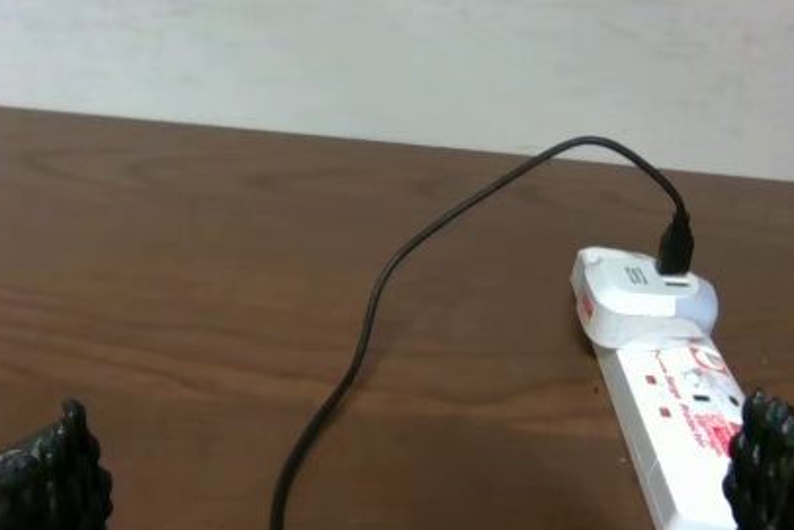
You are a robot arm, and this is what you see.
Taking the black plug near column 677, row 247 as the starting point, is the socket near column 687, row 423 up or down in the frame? down
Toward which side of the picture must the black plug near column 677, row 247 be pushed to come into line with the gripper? left
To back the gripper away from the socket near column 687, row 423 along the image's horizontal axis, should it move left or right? left
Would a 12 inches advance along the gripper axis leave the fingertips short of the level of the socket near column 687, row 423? no
